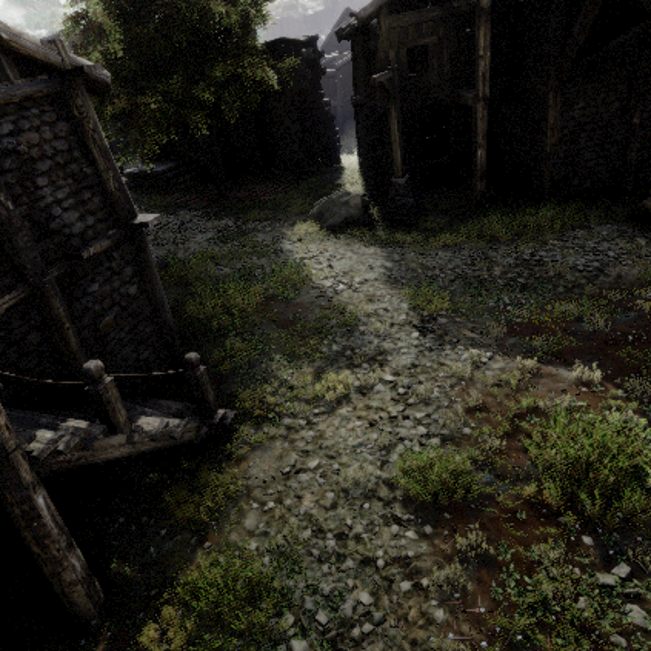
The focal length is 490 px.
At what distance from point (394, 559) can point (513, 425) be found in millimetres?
3251

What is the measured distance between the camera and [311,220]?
17.8 m

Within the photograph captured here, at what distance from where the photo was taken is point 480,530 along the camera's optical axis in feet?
24.0

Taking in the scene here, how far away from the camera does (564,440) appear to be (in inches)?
309

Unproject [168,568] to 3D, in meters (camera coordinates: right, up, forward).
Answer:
(-2.31, -3.51, 7.33)

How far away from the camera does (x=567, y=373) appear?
9.86 m

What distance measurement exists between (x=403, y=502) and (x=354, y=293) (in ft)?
21.4

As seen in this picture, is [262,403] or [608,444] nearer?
[608,444]

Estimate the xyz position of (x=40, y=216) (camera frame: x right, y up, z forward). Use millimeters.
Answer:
(-4819, 1856, 7814)

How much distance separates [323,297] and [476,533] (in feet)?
23.5

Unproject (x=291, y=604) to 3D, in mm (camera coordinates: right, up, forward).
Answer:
(-471, -3565, 6683)

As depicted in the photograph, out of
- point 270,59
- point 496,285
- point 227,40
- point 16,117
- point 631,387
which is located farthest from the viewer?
point 270,59

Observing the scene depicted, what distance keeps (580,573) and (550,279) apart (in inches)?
332

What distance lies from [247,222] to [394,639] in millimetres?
15401

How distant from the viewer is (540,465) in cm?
812

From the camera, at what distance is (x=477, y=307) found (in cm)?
1244

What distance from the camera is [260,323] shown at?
12270 millimetres

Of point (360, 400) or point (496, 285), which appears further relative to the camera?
point (496, 285)

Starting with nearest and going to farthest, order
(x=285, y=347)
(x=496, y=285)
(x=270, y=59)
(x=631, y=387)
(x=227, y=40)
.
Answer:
(x=631, y=387) → (x=285, y=347) → (x=496, y=285) → (x=227, y=40) → (x=270, y=59)

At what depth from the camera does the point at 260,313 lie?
12620 mm

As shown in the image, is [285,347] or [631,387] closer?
[631,387]

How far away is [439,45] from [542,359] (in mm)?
12404

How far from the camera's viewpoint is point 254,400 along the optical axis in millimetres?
10345
